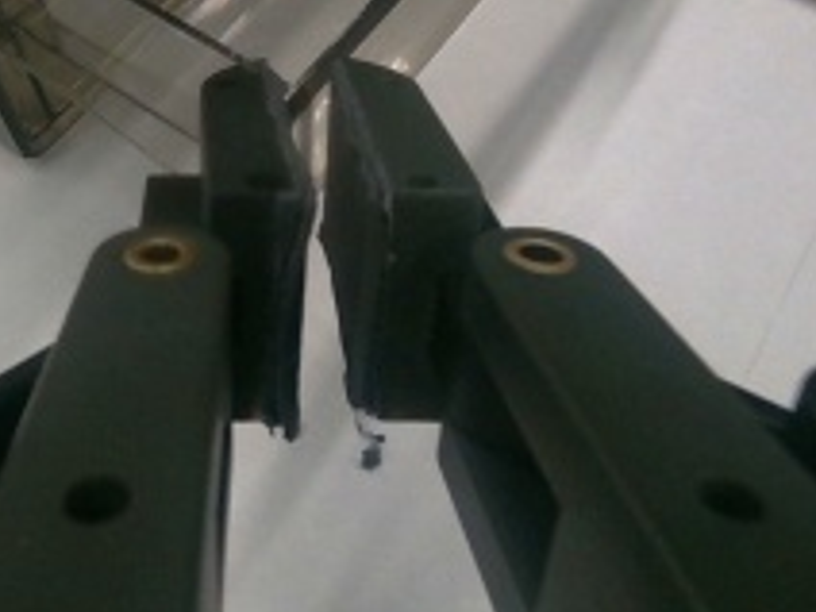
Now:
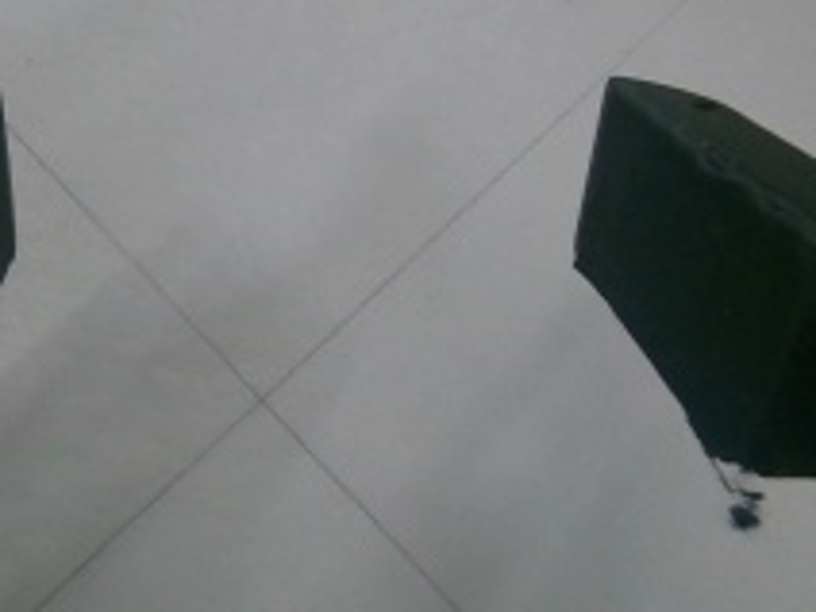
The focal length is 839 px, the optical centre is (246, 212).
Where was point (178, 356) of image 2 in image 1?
out of view
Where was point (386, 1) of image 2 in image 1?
out of view
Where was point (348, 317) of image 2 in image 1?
out of view
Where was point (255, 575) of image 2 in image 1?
out of view
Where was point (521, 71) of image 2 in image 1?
out of view
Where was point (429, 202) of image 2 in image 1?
out of view
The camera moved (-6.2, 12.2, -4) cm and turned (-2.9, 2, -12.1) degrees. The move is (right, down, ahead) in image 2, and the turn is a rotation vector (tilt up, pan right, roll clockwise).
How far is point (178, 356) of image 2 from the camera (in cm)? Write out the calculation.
Same point in image 1: out of view, so can't triangulate
Estimated depth ≈ 12.9 cm
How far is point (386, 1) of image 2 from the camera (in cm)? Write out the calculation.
Same point in image 1: out of view, so can't triangulate
Estimated depth ≈ 16.3 cm
